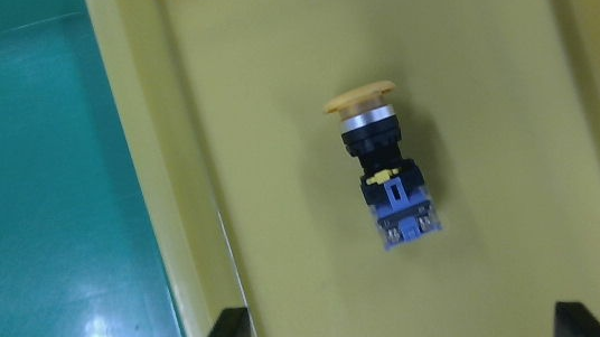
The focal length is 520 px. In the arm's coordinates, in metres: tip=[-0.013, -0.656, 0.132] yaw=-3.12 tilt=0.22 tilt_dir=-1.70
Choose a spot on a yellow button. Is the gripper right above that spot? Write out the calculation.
Yellow button: pixel (382, 175)
Spot straight below the gripper: (376, 262)
Gap right in the image ~ 0.001 m
Gap up in the image ~ 0.046 m
Image right, in the arm's axes = (cos(yaw), sin(yaw)) = (cos(-3.12), sin(-3.12)) = (-1.000, -0.022)
Image up, in the arm's axes = (-sin(yaw), cos(yaw)) = (0.022, -1.000)
Move = gap right * image right + gap up * image up = 0.001 * (-1.000, -0.022) + 0.046 * (0.022, -1.000) = (0.000, -0.046) m
New position = tip + move = (-0.013, -0.656) + (0.000, -0.046) = (-0.013, -0.702) m
Distance to move = sqrt(0.000**2 + (-0.046)**2) = 0.046 m
Lined up (within 0.02 m)? 0.046 >= 0.02, so no
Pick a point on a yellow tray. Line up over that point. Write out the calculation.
Yellow tray: pixel (537, 31)
Spot straight below the gripper: (376, 262)
Gap right in the image ~ 0.093 m
Gap up in the image ~ 0.124 m
Image right, in the arm's axes = (cos(yaw), sin(yaw)) = (cos(-3.12), sin(-3.12)) = (-1.000, -0.022)
Image up, in the arm's axes = (-sin(yaw), cos(yaw)) = (0.022, -1.000)
Move = gap right * image right + gap up * image up = 0.093 * (-1.000, -0.022) + 0.124 * (0.022, -1.000) = (-0.090, -0.126) m
New position = tip + move = (-0.013, -0.656) + (-0.090, -0.126) = (-0.103, -0.782) m
Distance to move = sqrt((-0.090)**2 + (-0.126)**2) = 0.155 m
Already lined up (within 0.02 m)? 0.155 >= 0.02, so no
